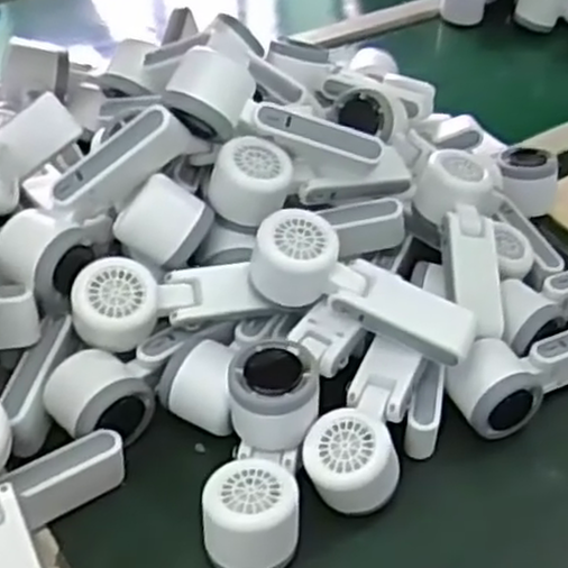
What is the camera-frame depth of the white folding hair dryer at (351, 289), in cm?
59.2
